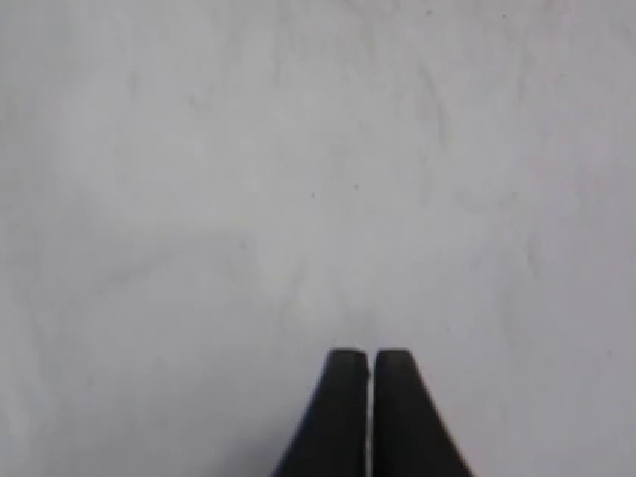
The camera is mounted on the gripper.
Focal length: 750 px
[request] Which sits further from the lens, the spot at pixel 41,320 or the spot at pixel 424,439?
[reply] Between the spot at pixel 41,320 and the spot at pixel 424,439, the one that lies farther from the camera is the spot at pixel 41,320.
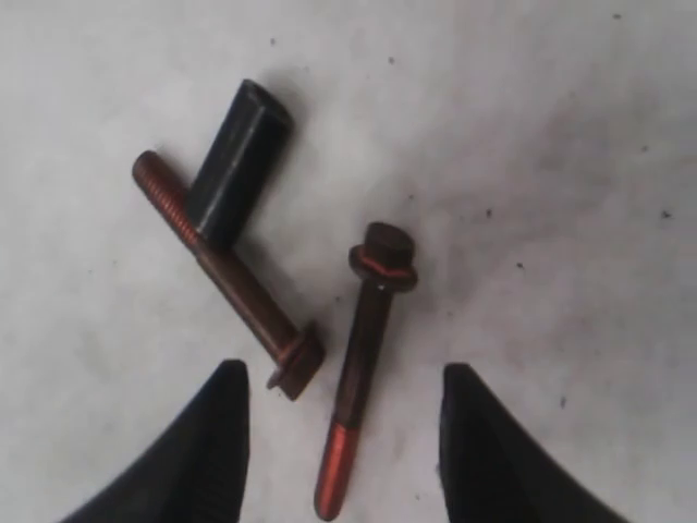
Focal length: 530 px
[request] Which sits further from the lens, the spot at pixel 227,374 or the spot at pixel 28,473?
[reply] Between the spot at pixel 227,374 and the spot at pixel 28,473, the one that lies farther from the camera is the spot at pixel 28,473.
